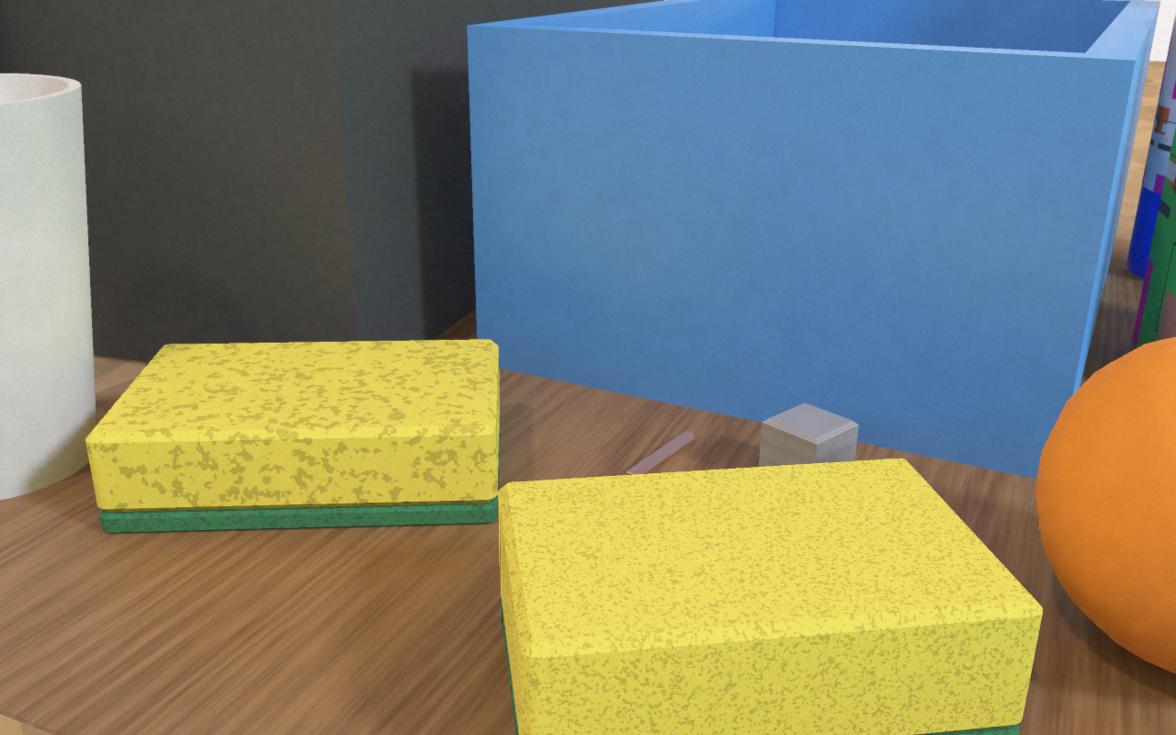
Query: How far is the block at (807, 437) to the sponge at (758, 606) in m? Reply in plain English.
Result: The vector from the block at (807, 437) to the sponge at (758, 606) has a length of 0.111 m.
Query: What is the Euclidean distance between point (883, 252) and point (197, 247) in m? Reply in plain English.
Result: The estimated distance from point (197, 247) to point (883, 252) is 0.229 m.
Query: Does the sponge at (758, 606) appear deeper in the image than point (328, 89)?
Result: No.
Query: Looking at this photo, what's the depth of the block at (807, 437) in m? Reply in plain English.
Result: The block at (807, 437) lies at roughly 0.304 m from the camera.
Query: Not the pixel distance, the real one: how far is point (981, 68) from point (328, 89) in m? Reply in plain English.
Result: As the crow flies, point (981, 68) to point (328, 89) is 0.193 m.
Query: Along the viewing direction, how far away is point (424, 576) in m? Reply in plain English.
Result: Point (424, 576) appears at a camera distance of 0.272 m.
Query: As seen in the photo, which lies farther from the camera: point (456, 154) or point (883, 252)? Reply in plain English.
Result: Between point (456, 154) and point (883, 252), the greater distance from the camera belongs to point (456, 154).
Query: Which is at less depth: point (981, 68) or point (1149, 604)? Reply in plain English.
Result: For point (981, 68) versus point (1149, 604), closer to the camera is point (1149, 604).
